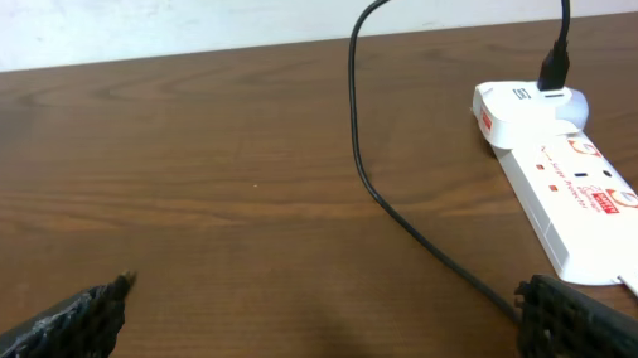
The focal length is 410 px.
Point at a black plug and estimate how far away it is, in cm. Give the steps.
Location: (556, 61)
Edge pixels: (549, 89), (562, 42)
Size in pixels = sqrt((562 - 549)**2 + (89 - 42)**2) = 49 px
Real size ~ 3.3 cm
Depth = focal length * real size / size in pixels = 410 * 3.3 / 49 = 27.6 cm
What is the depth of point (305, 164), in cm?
36.0
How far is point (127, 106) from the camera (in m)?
0.494
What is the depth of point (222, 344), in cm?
23.7
